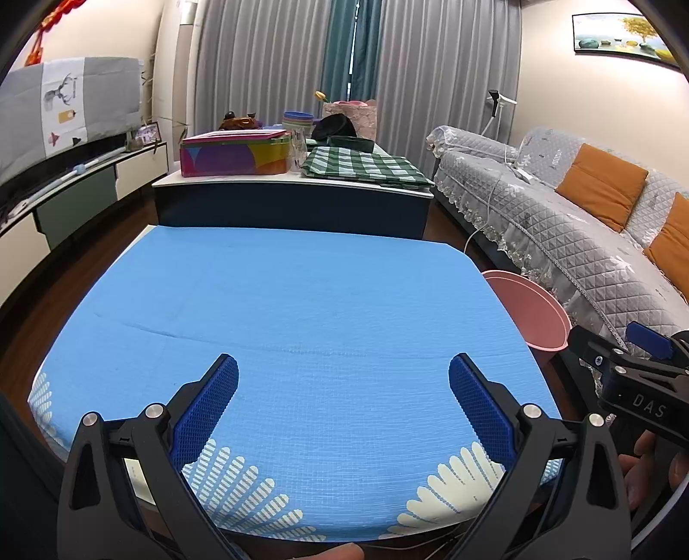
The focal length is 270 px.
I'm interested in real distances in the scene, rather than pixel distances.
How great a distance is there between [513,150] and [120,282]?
2.30m

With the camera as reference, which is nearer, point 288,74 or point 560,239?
point 560,239

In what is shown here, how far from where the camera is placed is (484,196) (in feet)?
3.54

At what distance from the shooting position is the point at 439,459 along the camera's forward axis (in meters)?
0.18

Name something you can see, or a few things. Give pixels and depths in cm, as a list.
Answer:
- colourful tin (234,155): 44.5 cm
- green checked cloth (366,166): 57.4 cm
- blue tablecloth (301,310): 32.8 cm
- dark cabinet (293,206): 47.7 cm

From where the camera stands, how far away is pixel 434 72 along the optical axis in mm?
1634

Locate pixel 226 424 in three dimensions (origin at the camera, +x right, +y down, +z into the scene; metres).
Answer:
(-0.105, 0.128, 0.193)

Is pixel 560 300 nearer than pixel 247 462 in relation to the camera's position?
No

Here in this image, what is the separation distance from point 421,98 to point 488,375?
7.528 feet

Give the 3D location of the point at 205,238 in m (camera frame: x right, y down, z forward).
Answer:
(-0.265, -0.082, 0.452)

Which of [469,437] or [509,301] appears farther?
[509,301]

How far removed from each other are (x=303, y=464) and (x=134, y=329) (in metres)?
0.26

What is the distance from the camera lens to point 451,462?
0.18m

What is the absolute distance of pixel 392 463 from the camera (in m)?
0.18

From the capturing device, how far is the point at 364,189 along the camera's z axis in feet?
1.52

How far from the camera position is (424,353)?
0.29 metres

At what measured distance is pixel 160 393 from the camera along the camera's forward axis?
200 millimetres

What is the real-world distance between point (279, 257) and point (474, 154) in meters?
1.76
